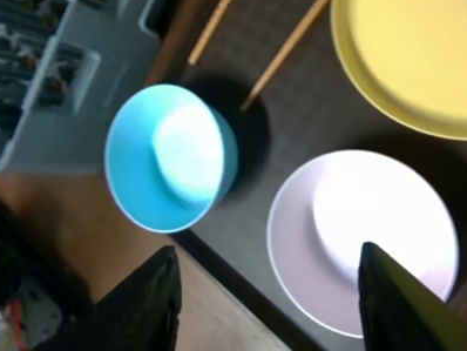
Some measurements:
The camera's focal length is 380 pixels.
Query: With 20 inches more along my pointing direction, would I still be short of the bowl seen at <169, 156>? Return a boolean.
Result: false
Query: To center the gripper on the bowl seen at <169, 156>, go left or right?
Result: left
